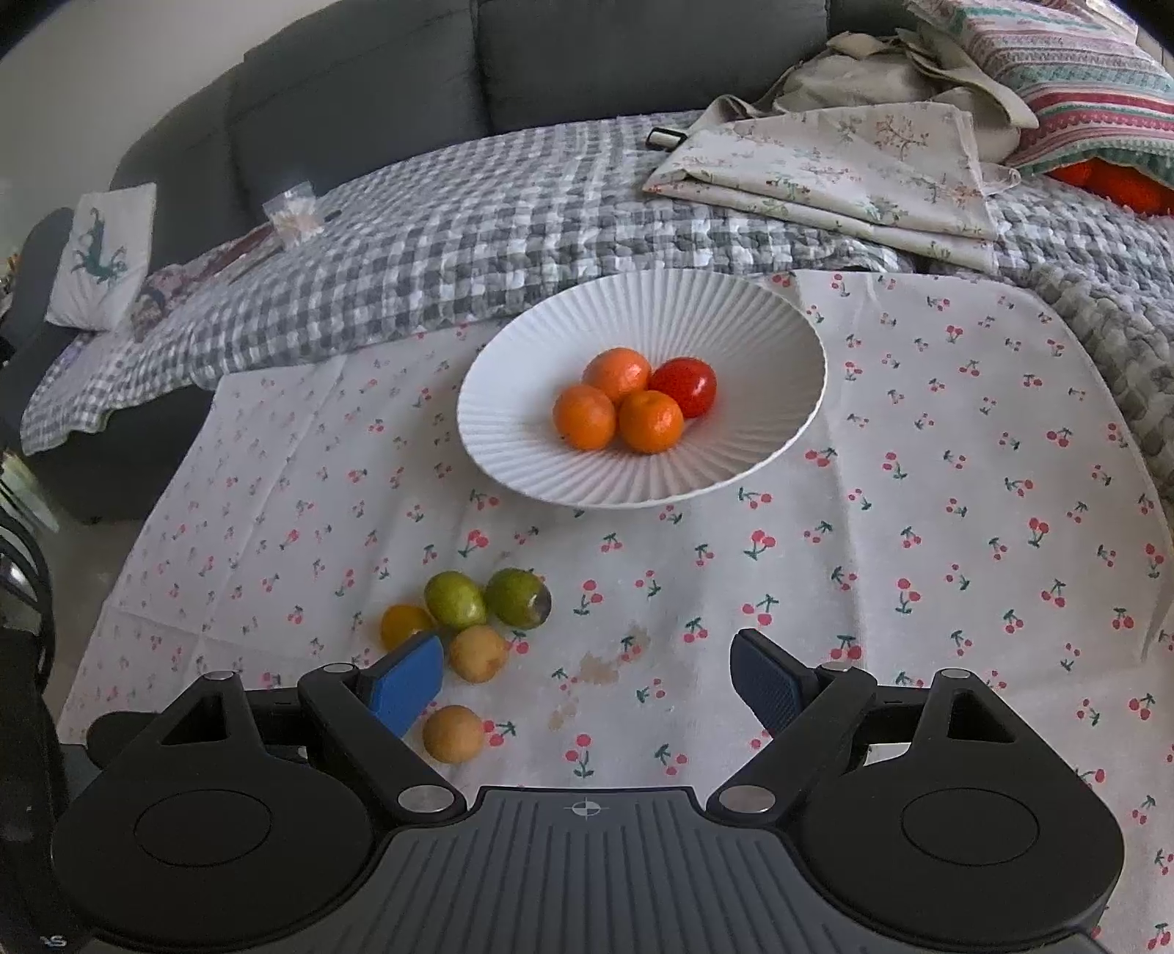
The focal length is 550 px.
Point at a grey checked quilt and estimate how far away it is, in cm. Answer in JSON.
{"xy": [439, 243], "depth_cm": 44.9}
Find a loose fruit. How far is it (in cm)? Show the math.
Position in the image: (478, 652)
Opposite edges: (457, 634), (497, 673)
Span in pixels = sqrt((497 - 457)^2 + (673 - 634)^2) = 56 px
True span: about 2.6 cm
Distance from the camera = focal length * true span / span in pixels = 550 * 2.6 / 56 = 25.5 cm
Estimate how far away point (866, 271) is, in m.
0.34
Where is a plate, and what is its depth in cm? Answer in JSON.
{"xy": [499, 439], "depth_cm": 30.3}
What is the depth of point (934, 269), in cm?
34.2
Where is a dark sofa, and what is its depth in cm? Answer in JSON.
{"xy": [587, 66], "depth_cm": 64.7}
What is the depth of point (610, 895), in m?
0.04
